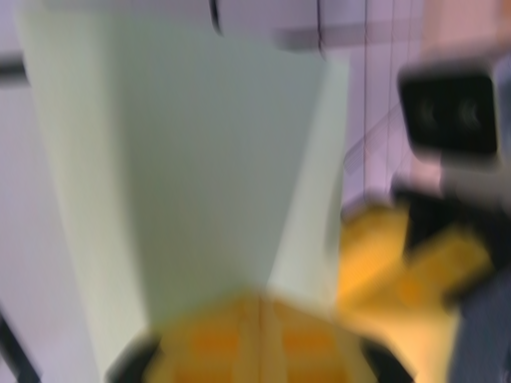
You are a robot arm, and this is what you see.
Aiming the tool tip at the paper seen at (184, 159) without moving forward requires 2.0 cm to the left and 4.2 cm up.
